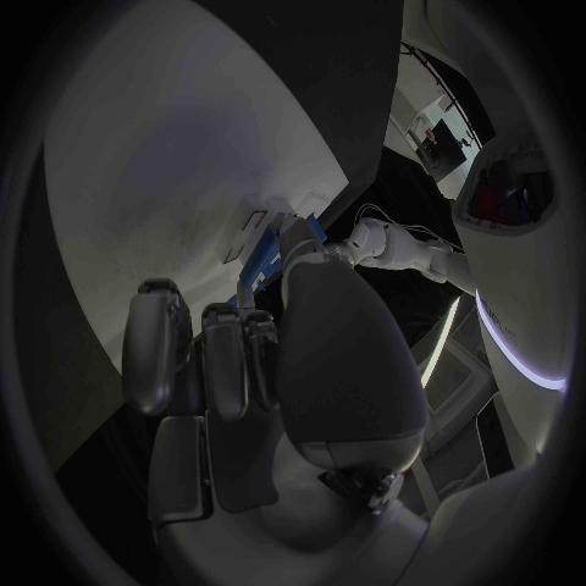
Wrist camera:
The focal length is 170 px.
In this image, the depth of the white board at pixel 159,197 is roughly 0.056 meters.
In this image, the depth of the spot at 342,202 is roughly 0.430 meters.
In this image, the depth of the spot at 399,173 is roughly 0.969 meters.
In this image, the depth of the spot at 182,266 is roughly 0.113 meters.
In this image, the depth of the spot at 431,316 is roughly 1.053 meters.
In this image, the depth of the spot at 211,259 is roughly 0.143 meters.
